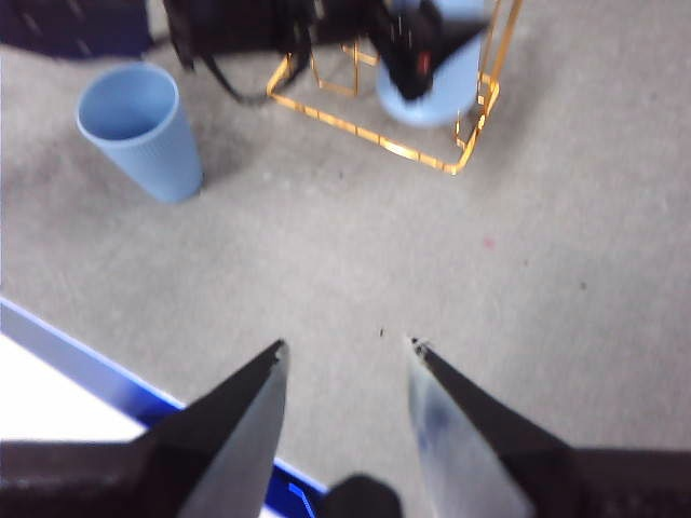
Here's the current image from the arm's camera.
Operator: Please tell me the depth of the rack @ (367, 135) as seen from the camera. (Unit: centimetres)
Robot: Roughly 50.8 cm.
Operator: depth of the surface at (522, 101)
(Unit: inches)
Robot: Looks like 20.6 in.
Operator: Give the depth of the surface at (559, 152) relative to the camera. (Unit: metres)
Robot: Approximately 0.496 m.
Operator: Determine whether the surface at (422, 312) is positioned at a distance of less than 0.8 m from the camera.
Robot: yes
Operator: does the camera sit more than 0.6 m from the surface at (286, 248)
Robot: no
